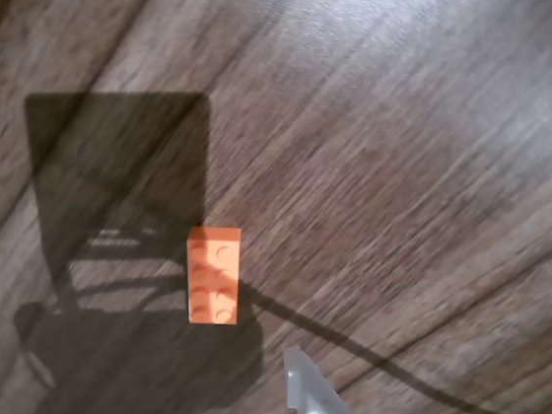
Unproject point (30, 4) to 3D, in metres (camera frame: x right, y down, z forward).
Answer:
(-0.069, -0.057, 0.094)

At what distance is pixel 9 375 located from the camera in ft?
0.430

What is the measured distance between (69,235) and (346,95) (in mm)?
105

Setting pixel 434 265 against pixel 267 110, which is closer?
pixel 267 110

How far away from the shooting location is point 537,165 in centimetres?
12.4

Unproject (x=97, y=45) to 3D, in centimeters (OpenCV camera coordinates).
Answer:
(-5.2, -4.7, 9.9)

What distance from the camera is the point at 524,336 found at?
0.148 metres

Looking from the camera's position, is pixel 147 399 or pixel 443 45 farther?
pixel 147 399

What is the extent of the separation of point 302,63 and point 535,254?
110 millimetres

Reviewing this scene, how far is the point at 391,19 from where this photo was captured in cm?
10.6

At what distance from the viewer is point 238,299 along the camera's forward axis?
0.131m

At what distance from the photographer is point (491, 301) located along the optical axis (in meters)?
0.140

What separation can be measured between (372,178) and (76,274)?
112 millimetres

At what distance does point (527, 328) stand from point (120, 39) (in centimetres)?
18.3

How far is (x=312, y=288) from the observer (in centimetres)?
13.2

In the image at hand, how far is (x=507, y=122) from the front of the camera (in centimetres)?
11.8

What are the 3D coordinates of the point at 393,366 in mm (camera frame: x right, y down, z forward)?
(50, 68, 147)

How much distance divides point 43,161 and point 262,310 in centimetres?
9.4

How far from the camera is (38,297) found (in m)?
0.122

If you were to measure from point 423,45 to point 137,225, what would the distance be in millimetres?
106
